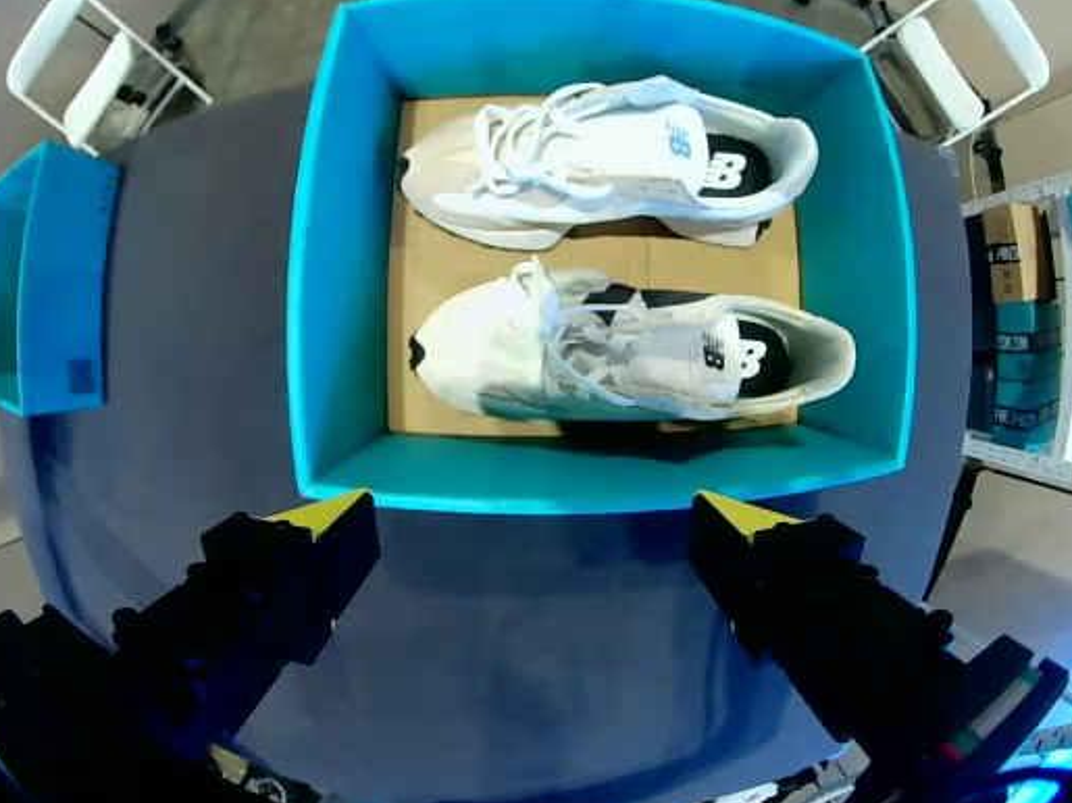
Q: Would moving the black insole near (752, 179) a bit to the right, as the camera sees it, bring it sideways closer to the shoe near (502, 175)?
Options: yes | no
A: no
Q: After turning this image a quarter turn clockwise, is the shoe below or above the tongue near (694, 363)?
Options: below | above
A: above
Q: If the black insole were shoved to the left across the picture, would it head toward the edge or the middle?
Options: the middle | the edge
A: the middle
